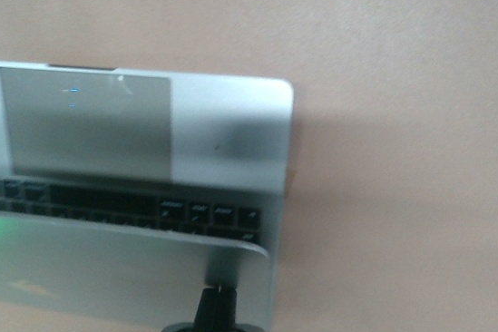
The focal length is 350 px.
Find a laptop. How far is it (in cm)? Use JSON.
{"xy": [98, 177], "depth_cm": 26.9}
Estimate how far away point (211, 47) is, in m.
0.238
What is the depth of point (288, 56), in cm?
23.3
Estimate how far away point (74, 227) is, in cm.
18.1
